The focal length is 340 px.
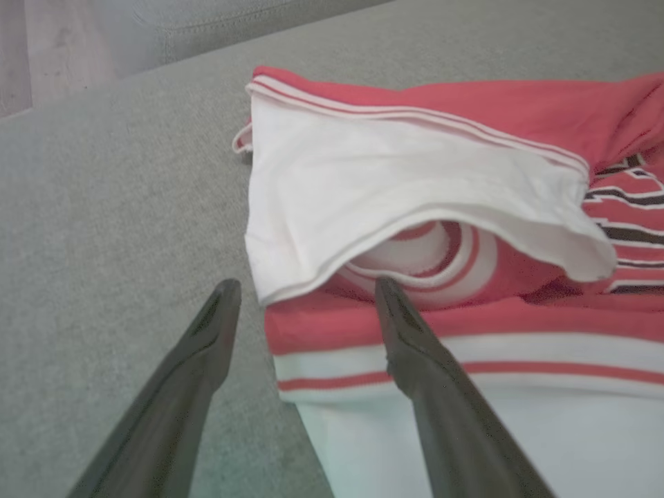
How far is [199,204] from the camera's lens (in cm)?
15.7

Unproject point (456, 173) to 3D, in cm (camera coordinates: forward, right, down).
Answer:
(11.4, 4.0, -2.4)

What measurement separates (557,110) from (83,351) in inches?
8.99

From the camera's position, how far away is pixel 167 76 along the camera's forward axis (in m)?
0.23

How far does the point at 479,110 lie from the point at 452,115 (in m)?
0.02

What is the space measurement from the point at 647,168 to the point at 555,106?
5.2cm

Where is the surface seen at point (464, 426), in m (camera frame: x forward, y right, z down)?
(0.061, 0.024, 0.033)

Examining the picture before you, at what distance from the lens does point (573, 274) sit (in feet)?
0.36

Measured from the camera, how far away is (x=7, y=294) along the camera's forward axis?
0.431 ft

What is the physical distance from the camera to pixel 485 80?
212 mm

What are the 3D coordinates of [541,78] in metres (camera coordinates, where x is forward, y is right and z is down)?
(0.215, 0.128, -0.104)

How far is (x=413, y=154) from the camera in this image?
0.14m

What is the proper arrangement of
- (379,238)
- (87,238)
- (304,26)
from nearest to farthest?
(379,238) → (87,238) → (304,26)

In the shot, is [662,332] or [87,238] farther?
[87,238]

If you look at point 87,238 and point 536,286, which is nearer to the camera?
point 536,286

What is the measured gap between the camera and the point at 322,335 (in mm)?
106

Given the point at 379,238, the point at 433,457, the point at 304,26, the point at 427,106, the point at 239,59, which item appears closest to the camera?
the point at 433,457

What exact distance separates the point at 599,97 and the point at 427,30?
14.1 centimetres

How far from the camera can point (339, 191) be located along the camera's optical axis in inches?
4.82

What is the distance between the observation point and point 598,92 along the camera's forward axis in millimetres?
168

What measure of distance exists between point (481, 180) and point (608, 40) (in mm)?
243

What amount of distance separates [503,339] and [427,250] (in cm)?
3.5

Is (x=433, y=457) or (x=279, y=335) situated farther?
(x=279, y=335)
